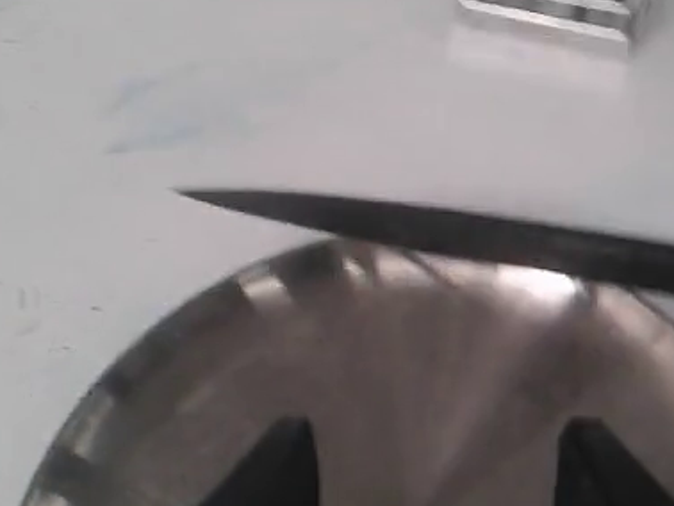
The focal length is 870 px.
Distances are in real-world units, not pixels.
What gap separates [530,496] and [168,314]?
0.529 feet

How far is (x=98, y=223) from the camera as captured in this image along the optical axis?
0.435 m

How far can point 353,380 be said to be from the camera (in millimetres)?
357

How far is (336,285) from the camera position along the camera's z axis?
0.379m

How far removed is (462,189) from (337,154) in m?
0.068

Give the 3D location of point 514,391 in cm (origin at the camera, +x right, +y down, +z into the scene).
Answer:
(6.9, 5.4, 33.7)

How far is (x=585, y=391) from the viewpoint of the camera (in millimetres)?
326

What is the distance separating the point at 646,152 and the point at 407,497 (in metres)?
0.194

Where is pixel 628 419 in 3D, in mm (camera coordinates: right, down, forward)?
(107, 61, 313)

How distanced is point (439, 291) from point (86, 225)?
0.582ft

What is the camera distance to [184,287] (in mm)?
399

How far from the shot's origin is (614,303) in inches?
13.32

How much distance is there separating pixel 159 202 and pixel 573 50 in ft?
0.730

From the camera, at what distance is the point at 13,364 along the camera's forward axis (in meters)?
0.398

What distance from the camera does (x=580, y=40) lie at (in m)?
0.444

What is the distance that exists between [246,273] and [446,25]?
7.50 inches

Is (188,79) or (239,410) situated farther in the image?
(188,79)

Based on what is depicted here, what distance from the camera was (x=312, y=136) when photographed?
442mm

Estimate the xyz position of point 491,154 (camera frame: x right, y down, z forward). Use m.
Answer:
(0.073, -0.047, 0.410)

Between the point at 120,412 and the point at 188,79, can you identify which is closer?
the point at 120,412
